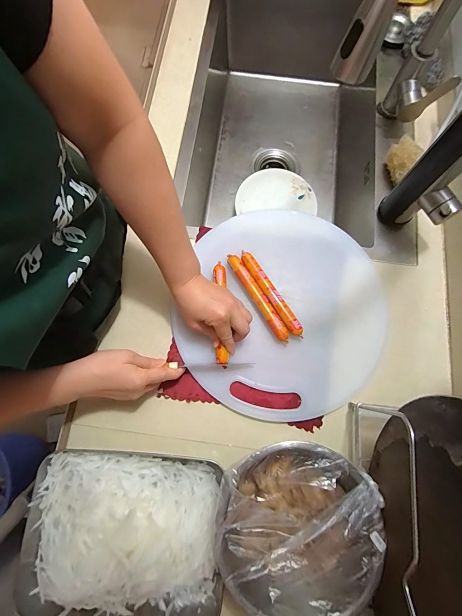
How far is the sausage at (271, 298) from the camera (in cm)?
49.5
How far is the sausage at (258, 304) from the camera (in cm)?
49.2
